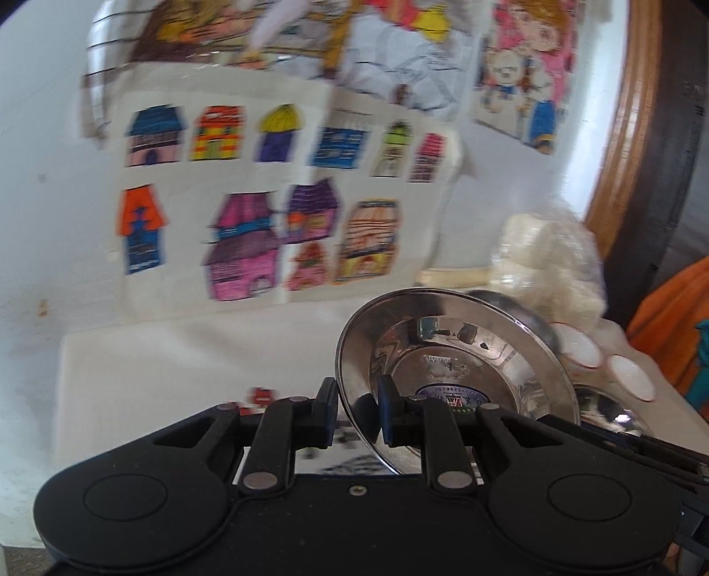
pixel (535,193) depth estimate (m) = 0.497
pixel (332,355) ↔ pixel (535,193) distance (m) = 0.455
pixel (332,355) camera depth (m) = 0.301
pixel (535,194) distance from pixel (440,459) (m) = 0.570
farther from camera (pixel (137,423) vs pixel (440,459)) = pixel (137,423)
sensor-to-pixel (597,260) distance (m) = 0.415
farther from camera (pixel (427,167) vs pixel (535,194)) = pixel (535,194)
pixel (137,423)–pixel (427,167) distance (m) = 0.381
